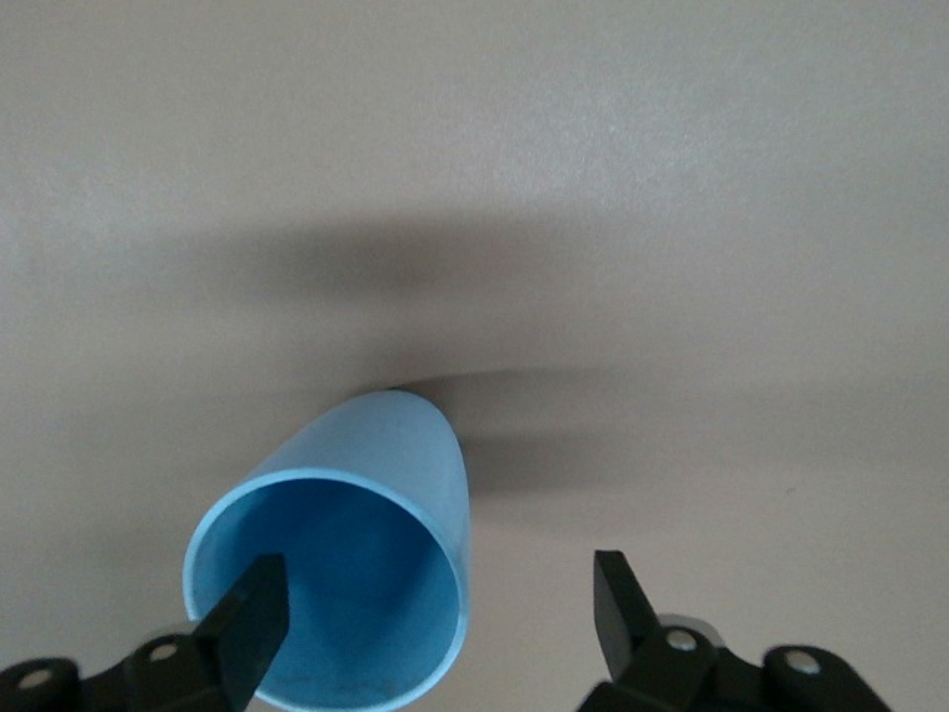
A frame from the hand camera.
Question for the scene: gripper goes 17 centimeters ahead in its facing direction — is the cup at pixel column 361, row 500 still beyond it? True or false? false
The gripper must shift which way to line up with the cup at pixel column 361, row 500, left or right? left
